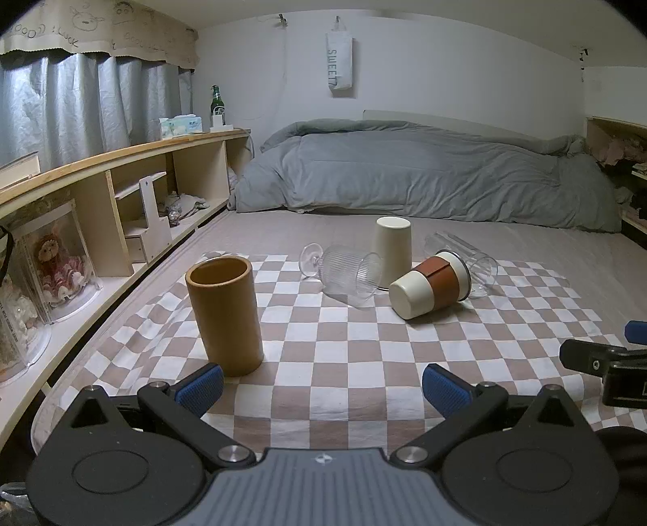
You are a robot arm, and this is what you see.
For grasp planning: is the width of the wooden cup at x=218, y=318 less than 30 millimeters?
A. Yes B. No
B
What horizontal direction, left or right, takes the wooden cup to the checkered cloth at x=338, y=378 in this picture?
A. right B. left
A
